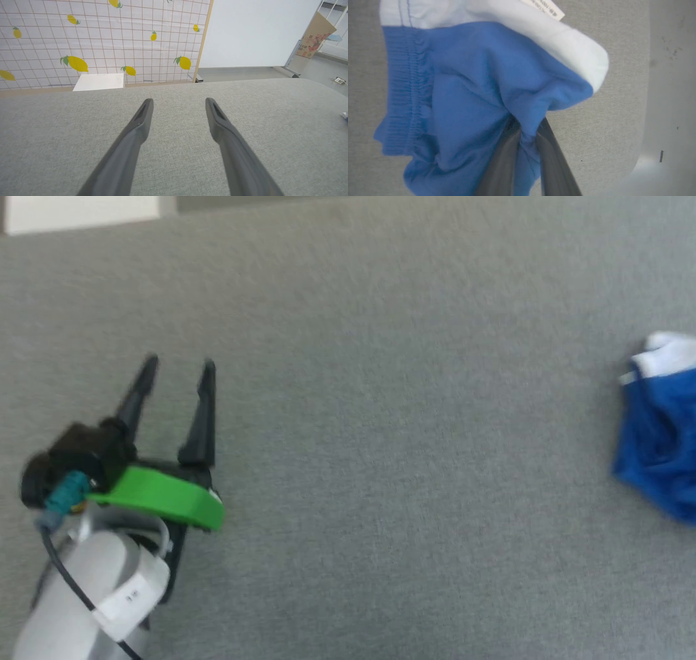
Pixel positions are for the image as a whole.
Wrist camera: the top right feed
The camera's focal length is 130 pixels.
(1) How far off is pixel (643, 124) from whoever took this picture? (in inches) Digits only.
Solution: 7.6
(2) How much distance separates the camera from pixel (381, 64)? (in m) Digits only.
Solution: 0.108
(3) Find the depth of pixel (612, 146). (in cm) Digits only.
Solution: 18.2
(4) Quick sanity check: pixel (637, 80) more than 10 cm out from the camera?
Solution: Yes.
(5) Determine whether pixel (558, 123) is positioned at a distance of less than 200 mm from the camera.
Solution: Yes.
